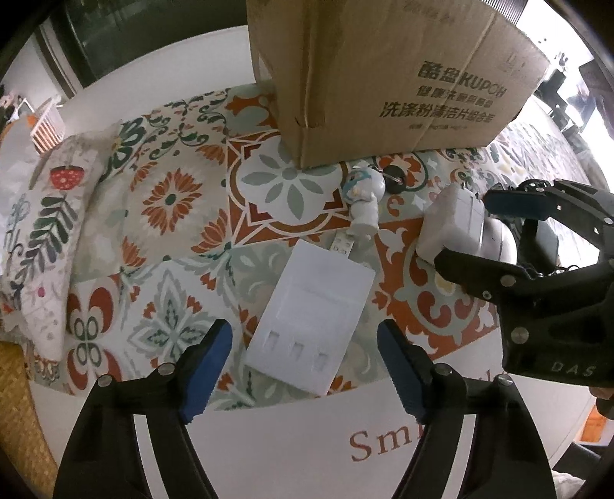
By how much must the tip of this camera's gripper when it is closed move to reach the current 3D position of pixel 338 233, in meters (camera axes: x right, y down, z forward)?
(0.022, -0.053, 0.021)

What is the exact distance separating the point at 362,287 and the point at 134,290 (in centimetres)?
15.1

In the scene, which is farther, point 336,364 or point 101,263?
point 101,263

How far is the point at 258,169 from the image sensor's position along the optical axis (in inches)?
6.43

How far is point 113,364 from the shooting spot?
117mm

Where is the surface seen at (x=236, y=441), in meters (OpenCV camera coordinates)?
(-0.042, 0.113, 0.111)

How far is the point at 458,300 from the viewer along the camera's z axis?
0.465ft

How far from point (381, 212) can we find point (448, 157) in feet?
0.354

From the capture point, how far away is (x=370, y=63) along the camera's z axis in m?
0.080

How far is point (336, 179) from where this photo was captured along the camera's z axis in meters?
0.164

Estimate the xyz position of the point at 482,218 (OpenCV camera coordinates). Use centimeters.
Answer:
(10.9, -2.6, 11.3)

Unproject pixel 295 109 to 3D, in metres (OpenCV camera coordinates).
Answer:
(-0.005, -0.084, 0.112)

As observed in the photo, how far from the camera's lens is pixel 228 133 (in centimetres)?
17.5

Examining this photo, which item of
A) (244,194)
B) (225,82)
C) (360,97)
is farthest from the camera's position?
(225,82)

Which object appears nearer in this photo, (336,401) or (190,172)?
(336,401)

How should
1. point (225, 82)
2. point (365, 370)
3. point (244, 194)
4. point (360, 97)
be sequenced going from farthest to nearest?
point (225, 82), point (244, 194), point (365, 370), point (360, 97)

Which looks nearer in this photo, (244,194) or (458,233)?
(458,233)

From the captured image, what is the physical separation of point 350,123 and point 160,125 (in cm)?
19.3

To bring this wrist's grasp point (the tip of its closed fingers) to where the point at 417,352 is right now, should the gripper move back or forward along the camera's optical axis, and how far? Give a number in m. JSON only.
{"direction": "back", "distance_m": 0.051}

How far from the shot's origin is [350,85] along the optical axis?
0.093 meters

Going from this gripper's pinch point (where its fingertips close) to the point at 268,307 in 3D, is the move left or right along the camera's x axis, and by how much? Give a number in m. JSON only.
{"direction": "left", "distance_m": 0.019}

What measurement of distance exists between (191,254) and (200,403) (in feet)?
0.327

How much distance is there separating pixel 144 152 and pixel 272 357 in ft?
0.692

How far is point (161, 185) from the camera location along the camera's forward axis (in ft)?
0.519

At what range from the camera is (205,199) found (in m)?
0.154

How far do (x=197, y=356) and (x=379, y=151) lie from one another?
0.574 ft

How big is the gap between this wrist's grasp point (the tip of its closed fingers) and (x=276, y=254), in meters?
0.045
